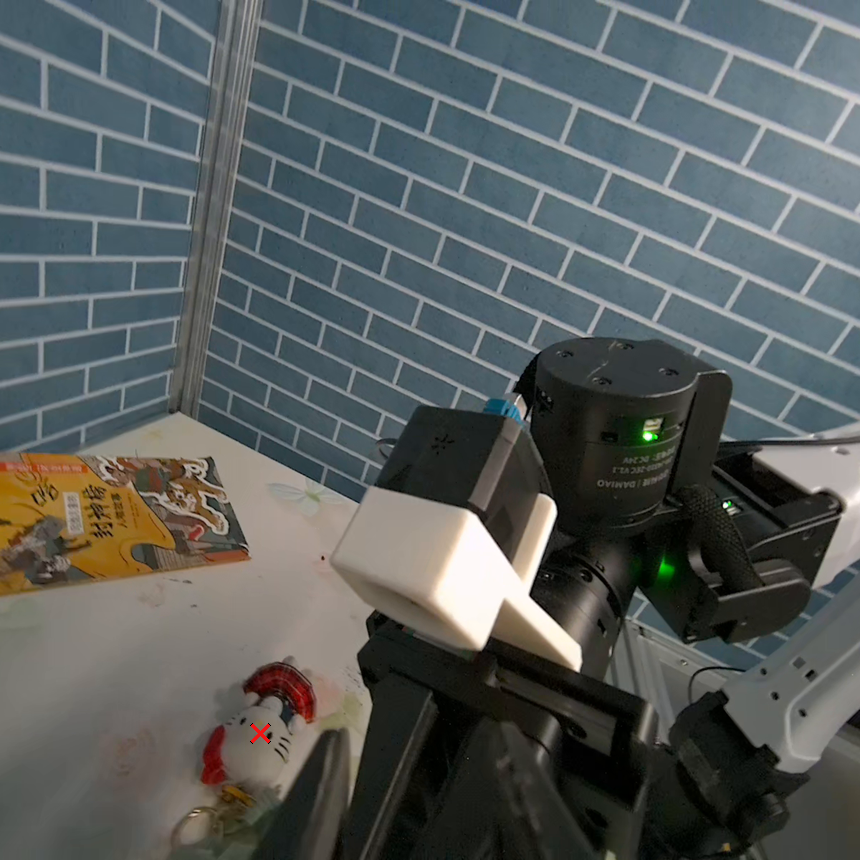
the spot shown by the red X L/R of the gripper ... left
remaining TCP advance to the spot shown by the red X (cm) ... 17.8
